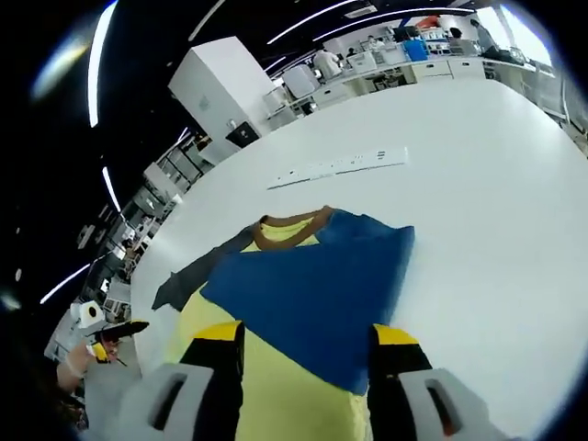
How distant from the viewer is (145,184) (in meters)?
4.315

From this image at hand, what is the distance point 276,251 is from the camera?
0.842ft

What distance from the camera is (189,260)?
43.4 cm

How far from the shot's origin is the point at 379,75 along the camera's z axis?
259.8 centimetres

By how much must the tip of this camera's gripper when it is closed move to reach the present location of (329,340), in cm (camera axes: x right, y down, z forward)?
(0.9, 3.0, 1.4)

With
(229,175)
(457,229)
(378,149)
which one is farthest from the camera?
(229,175)

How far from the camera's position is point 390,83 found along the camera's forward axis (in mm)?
2750

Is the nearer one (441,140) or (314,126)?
(441,140)

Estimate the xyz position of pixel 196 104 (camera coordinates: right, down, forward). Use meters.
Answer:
(-1.677, -2.037, 2.154)

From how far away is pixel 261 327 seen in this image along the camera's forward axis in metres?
0.188

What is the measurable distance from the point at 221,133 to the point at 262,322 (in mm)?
3137

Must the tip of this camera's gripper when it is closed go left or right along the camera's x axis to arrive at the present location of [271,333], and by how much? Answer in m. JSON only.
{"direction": "left", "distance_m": 0.044}

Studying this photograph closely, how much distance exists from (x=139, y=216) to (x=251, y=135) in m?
4.719

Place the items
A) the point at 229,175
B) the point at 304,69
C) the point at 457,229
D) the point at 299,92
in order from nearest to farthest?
the point at 457,229
the point at 229,175
the point at 304,69
the point at 299,92

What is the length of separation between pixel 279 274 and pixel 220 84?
281.2 centimetres

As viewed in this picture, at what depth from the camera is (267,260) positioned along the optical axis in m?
0.253

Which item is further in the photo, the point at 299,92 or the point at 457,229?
the point at 299,92

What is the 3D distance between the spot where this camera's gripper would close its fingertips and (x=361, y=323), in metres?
0.036

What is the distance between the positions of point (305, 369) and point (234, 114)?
114.38 inches

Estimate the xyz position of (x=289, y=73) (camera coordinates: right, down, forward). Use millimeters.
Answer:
(-164, -1821, 1625)

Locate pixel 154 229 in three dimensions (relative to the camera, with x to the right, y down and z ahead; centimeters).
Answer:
(-375.0, -16.0, 382.5)

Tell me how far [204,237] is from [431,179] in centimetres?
51.0

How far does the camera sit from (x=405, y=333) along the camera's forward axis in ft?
0.283

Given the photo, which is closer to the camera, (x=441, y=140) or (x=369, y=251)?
(x=369, y=251)

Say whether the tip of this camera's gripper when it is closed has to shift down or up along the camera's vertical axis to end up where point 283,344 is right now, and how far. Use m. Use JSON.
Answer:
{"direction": "down", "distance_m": 0.047}

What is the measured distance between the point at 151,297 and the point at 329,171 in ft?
2.140

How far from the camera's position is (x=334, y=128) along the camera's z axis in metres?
0.493
